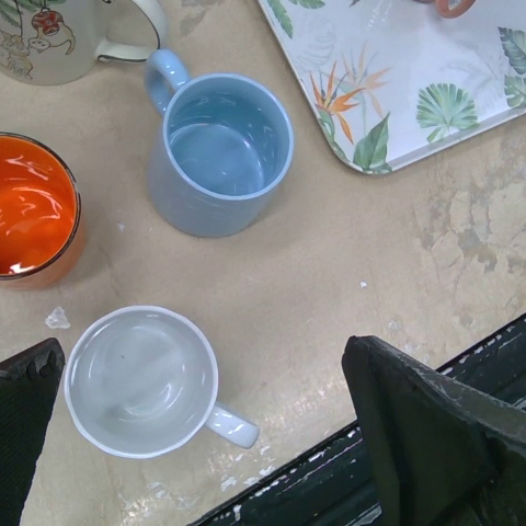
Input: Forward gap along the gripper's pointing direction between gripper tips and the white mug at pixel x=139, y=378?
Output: Looks like 9.5 cm.
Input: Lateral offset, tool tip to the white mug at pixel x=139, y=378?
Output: 6.6 cm left.
